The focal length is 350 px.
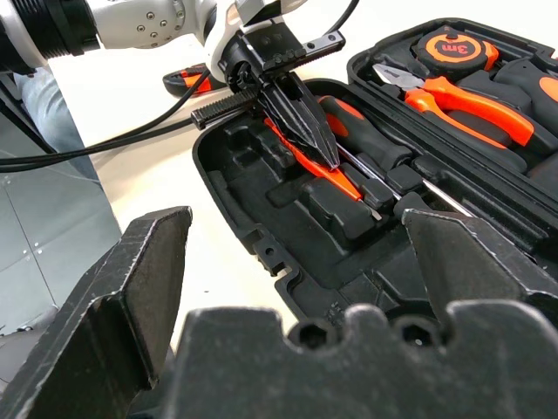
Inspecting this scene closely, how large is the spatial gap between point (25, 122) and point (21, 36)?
1.067 meters

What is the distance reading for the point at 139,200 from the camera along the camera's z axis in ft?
0.878

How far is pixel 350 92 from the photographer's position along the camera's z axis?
27.4cm

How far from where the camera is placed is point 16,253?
3.918 feet

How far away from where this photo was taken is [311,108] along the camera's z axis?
0.798ft

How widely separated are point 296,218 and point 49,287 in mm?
1157

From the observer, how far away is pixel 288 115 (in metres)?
0.244

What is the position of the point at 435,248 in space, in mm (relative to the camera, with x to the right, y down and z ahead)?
(40, 10, 86)

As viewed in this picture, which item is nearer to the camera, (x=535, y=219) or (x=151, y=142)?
(x=535, y=219)

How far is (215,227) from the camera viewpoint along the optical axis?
0.793 ft

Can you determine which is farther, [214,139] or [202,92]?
[202,92]

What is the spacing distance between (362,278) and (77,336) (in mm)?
160

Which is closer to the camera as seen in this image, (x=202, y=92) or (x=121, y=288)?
(x=121, y=288)

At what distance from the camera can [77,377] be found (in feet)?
0.175

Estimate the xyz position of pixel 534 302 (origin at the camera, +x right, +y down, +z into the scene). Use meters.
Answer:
(0.043, 0.016, 0.058)

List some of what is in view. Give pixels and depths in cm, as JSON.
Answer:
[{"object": "slim orange tester screwdriver", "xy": [327, 170], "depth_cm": 23.6}]

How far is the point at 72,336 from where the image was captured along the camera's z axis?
5.3 cm

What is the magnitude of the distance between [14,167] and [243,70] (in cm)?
20.2
